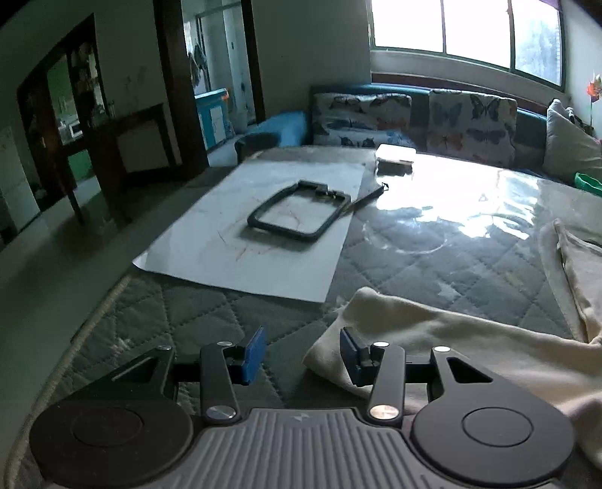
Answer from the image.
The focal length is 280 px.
The white paper sheet near (263,233) nearer to the lens than the cream-coloured cotton garment near (433,331)?
No.
The grey quilted star-patterned bed cover near (196,320) nearer to the lens than the spot at pixel (496,351)?
No.
The spot at pixel (347,227) nearer to the lens than the spot at pixel (123,209)?
Yes.
The spot at pixel (190,396) nearer to the lens than the spot at pixel (228,87)?
Yes.
The spot at pixel (396,358) nearer to the lens than the spot at pixel (102,239)?
Yes.
